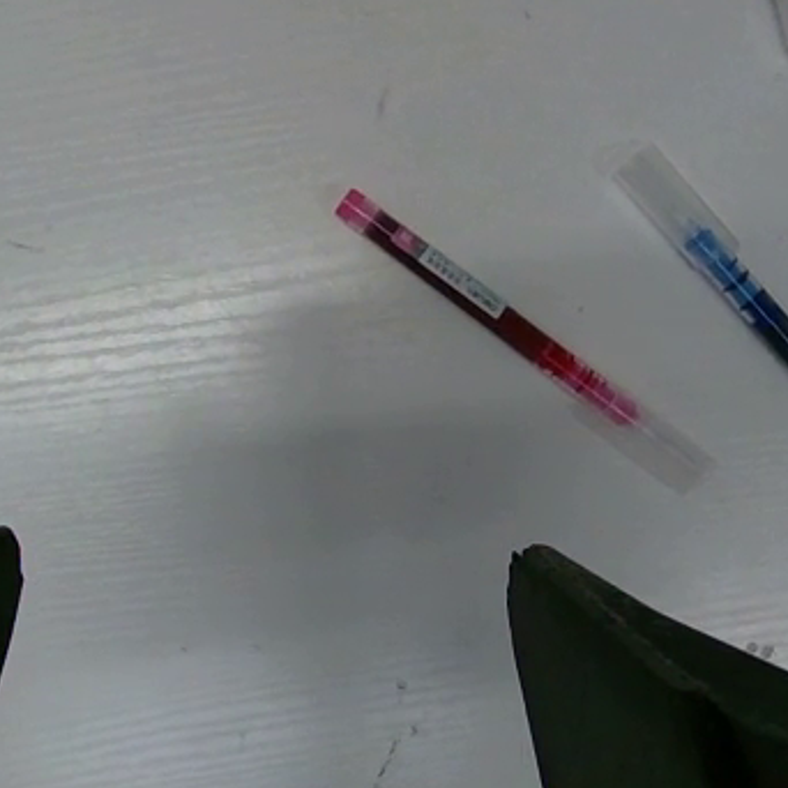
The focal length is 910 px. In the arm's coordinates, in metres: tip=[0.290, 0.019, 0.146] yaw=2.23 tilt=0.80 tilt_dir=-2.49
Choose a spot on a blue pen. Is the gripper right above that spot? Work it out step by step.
Blue pen: at (650, 180)
Going straight down, the gripper lands at: (274, 473)
Error right in the image: about 0.115 m
Error up in the image: about 0.092 m
Image right, in the arm's axes = (cos(yaw), sin(yaw)) = (cos(2.23), sin(2.23)) = (-0.612, 0.790)
Image up, in the arm's axes = (-sin(yaw), cos(yaw)) = (-0.790, -0.612)
Move = error right * image right + error up * image up = 0.115 * (-0.612, 0.790) + 0.092 * (-0.790, -0.612) = (-0.143, 0.035) m
Goal = tip + move = (0.290, 0.019) + (-0.143, 0.035) = (0.147, 0.054) m
Distance to move = sqrt((-0.143)^2 + 0.035^2) = 0.147 m
Lined up (within 0.02 m)? 0.147 >= 0.02, so no
